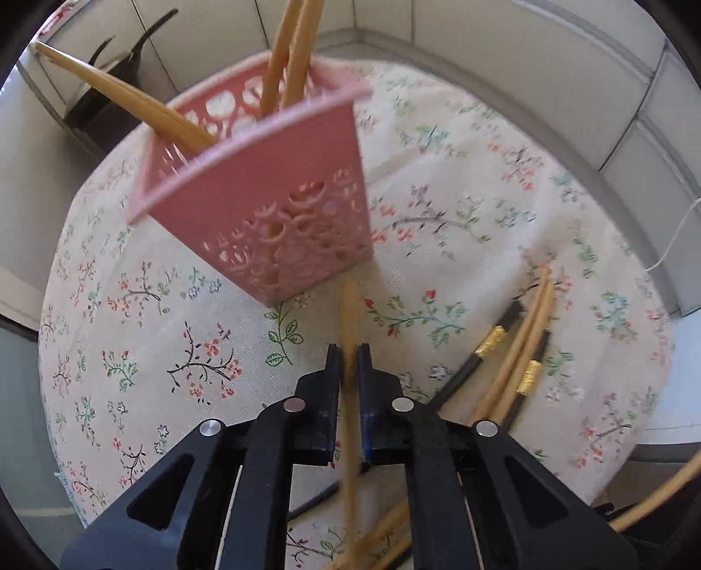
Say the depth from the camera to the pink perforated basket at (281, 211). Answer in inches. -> 3.5
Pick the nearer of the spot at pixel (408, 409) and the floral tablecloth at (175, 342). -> spot at pixel (408, 409)
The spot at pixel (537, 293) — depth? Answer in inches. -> 5.4
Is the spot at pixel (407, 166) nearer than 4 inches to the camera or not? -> nope
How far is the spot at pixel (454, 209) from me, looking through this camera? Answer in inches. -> 6.4
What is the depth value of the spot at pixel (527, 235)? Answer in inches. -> 5.9
